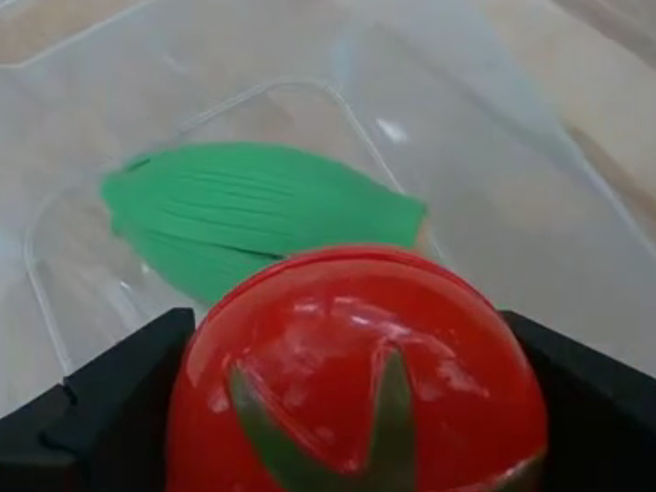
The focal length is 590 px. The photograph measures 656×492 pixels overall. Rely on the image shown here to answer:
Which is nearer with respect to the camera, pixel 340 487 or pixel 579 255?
pixel 340 487

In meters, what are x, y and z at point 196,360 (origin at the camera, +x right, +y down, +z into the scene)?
(-0.017, 0.015, 0.076)

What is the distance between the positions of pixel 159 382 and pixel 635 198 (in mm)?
158

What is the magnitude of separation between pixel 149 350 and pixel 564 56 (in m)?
0.173

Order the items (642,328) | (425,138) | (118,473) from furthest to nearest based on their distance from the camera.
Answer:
(425,138)
(642,328)
(118,473)

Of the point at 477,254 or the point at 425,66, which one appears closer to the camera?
the point at 477,254

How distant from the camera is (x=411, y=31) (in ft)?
0.677

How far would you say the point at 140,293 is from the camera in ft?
0.602

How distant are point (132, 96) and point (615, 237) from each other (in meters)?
0.167

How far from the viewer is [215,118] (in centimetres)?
20.2

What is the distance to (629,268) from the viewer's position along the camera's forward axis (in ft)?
0.574

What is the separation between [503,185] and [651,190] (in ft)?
0.143

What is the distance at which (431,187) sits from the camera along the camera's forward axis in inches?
7.40

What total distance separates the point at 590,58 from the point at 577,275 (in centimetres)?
7.6

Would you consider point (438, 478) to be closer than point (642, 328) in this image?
Yes

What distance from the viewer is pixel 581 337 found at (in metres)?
0.170

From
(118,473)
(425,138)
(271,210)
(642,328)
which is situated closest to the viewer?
(118,473)

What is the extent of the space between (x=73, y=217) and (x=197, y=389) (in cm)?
14.2

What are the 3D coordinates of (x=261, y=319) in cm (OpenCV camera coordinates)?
(-0.9, 0.9, 7.4)

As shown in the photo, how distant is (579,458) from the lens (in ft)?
0.266

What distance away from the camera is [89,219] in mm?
193

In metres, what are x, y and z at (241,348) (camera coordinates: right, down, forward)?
(-0.011, 0.013, 0.072)

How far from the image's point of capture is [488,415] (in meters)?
0.070
